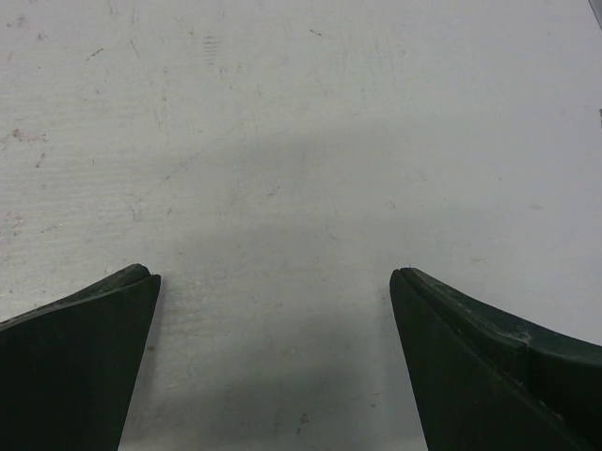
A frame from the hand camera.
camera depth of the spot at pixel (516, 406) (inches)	3.0
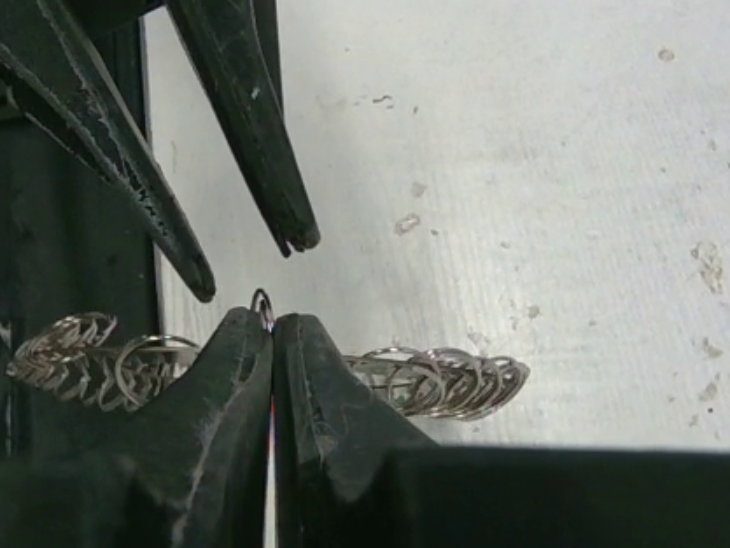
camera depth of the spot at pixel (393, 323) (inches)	12.4
